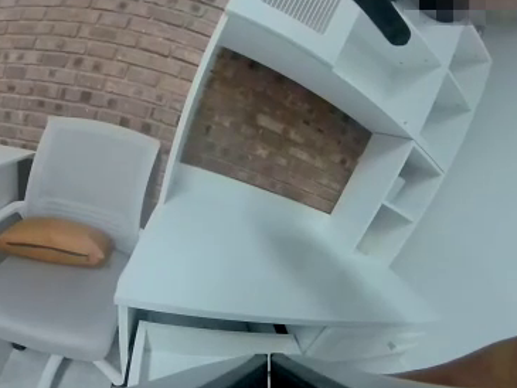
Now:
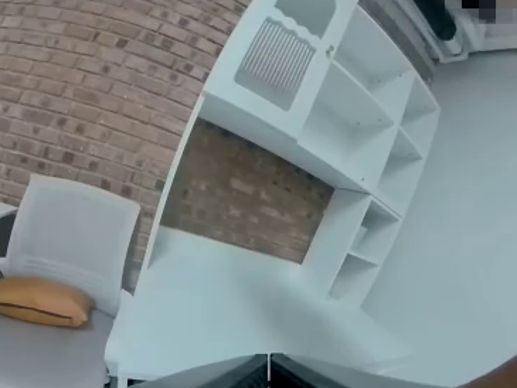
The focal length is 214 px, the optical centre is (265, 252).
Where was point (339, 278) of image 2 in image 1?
[369, 231]
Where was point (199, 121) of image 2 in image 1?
[221, 50]
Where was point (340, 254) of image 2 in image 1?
[374, 204]
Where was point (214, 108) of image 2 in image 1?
[239, 31]
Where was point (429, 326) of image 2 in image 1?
[459, 296]
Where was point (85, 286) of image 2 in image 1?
[103, 226]
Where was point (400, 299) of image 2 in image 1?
[431, 263]
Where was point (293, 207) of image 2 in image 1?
[326, 151]
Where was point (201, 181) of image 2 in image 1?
[225, 117]
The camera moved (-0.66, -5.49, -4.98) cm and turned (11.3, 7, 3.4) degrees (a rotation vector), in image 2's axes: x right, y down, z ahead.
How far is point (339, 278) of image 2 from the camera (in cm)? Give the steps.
Same point in image 1: (369, 231)
Lens distortion: too large to triangulate
Depth by eye ≈ 112.5 cm
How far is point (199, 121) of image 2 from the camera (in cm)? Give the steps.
Same point in image 1: (221, 50)
Lens distortion: too large to triangulate
Depth by eye ≈ 71.9 cm
